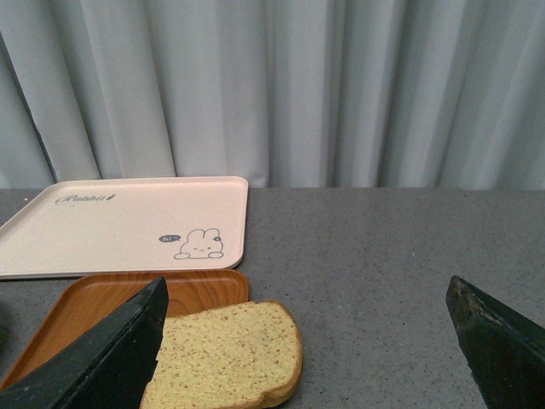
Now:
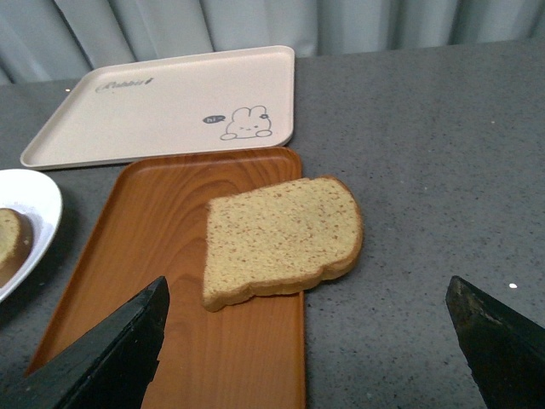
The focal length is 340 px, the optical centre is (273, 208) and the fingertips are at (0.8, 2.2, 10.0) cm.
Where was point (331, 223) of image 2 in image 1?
[273, 347]
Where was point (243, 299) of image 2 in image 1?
out of view
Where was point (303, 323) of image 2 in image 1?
out of view
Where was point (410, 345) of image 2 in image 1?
out of view
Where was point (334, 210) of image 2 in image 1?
[276, 335]
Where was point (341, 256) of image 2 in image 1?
[281, 382]
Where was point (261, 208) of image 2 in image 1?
[208, 330]
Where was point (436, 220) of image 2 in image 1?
[370, 344]
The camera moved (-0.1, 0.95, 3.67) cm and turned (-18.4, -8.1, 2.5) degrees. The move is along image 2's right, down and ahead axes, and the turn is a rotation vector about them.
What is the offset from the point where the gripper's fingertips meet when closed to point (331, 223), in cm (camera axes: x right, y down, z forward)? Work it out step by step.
In image 1: (273, 347)
Lens distortion: small
Without the rotation = (273, 347) rotated by (18.4, 8.1, -2.5) degrees = (323, 230)
Disparity in x = 323 - 331 = -8 px, too small to triangulate
Depth: about 28.4 cm
Right of the camera = (x - centre x) * depth / focal length = (331 - 273) * 28.4 / 340 = 4.8 cm
Down from the camera = (y - centre y) * depth / focal length = (223 - 208) * 28.4 / 340 = 1.3 cm
Offset = (right, down, depth) - fingertips = (4.8, 1.3, 28.4) - (0.8, 2.2, 10.0) = (4.0, -0.9, 18.4) cm
Between the fingers? no
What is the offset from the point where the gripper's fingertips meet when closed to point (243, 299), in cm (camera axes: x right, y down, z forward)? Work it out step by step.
In image 1: out of view, so can't triangulate
Depth: about 27.6 cm
Right of the camera = (x - centre x) * depth / focal length = (243 - 273) * 27.6 / 340 = -2.4 cm
Down from the camera = (y - centre y) * depth / focal length = (299 - 208) * 27.6 / 340 = 7.4 cm
Offset = (right, down, depth) - fingertips = (-2.4, 7.4, 27.6) - (0.8, 2.2, 10.0) = (-3.2, 5.2, 17.6) cm
Between the fingers? no
